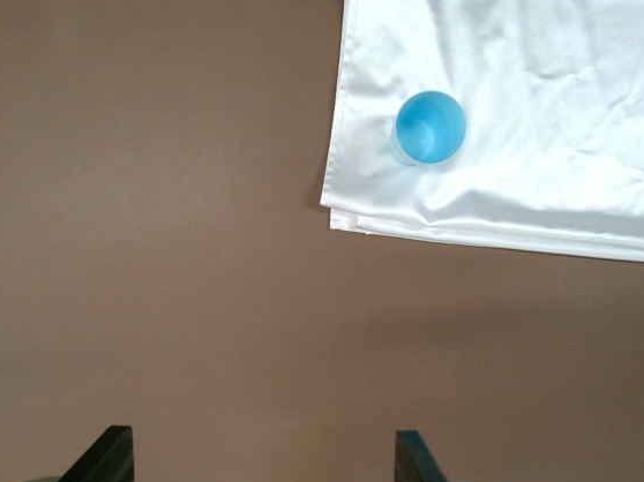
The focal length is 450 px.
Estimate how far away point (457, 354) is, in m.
0.591
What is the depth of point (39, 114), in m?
0.565
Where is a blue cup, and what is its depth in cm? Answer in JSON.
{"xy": [429, 129], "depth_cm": 47.5}
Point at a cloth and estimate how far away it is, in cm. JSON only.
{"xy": [552, 80], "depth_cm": 53.6}
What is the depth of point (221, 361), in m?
0.605
